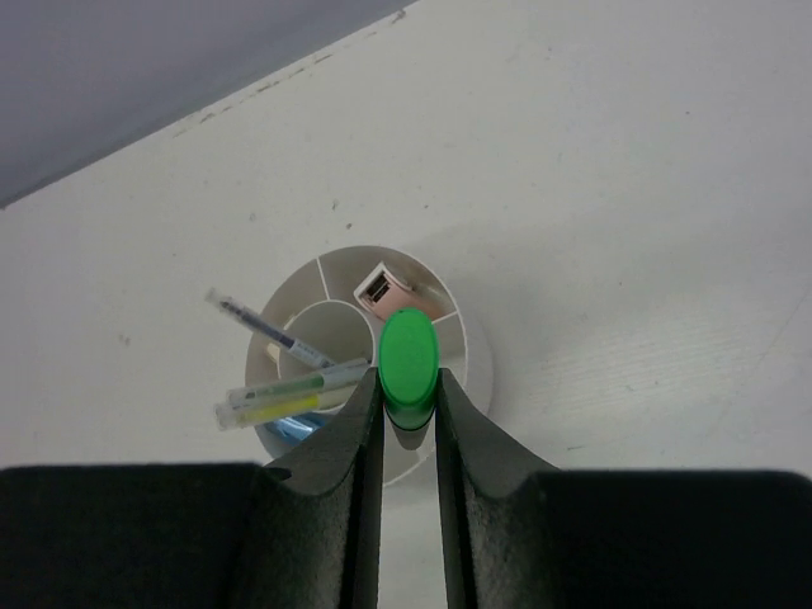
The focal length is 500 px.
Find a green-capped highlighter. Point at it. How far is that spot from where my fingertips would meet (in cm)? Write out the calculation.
Where the fingertips would meet: pixel (411, 372), depth ≈ 14.9 cm
Green-capped highlighter: pixel (410, 348), depth ≈ 12.7 cm
Ahead = object depth - fingertip depth = 12.7 - 14.9 = -2.2 cm
Right of the fingertips ≈ 0.0 cm
Down from the fingertips ≈ -0.9 cm
Straight-line distance = √(ahead² + right² + down²) = √((-2.2)² + 0.0² + (-0.9)²) = 2.4 cm
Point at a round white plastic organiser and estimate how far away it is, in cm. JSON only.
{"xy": [327, 278], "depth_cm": 31.9}
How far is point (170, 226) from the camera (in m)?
0.517
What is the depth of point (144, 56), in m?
0.519
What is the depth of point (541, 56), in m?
0.409
